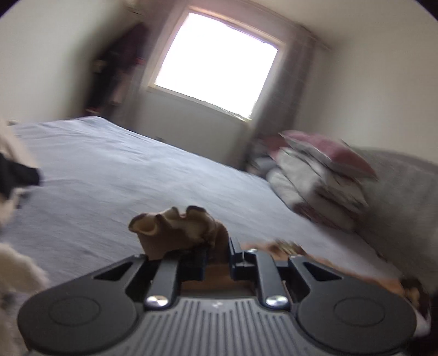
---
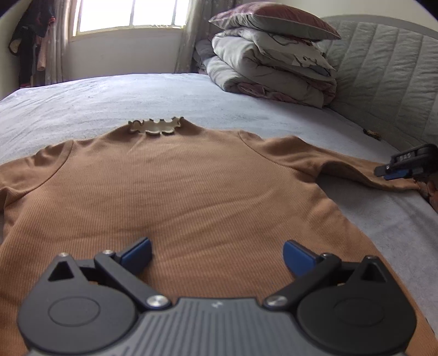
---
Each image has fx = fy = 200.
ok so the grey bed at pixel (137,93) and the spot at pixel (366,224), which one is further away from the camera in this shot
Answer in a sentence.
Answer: The grey bed at pixel (137,93) is further away.
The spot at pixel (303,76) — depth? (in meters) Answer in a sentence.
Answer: It's about 0.71 m away.
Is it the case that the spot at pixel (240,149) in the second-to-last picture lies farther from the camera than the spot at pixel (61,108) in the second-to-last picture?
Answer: yes
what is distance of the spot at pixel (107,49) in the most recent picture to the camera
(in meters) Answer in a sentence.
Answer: It's about 1.60 m away.
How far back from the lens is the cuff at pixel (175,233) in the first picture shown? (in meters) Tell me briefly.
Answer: Estimated at 0.10 m.
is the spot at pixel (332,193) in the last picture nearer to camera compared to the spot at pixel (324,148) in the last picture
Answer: yes
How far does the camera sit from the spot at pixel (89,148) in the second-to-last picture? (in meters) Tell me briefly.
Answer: 0.70 m or so.
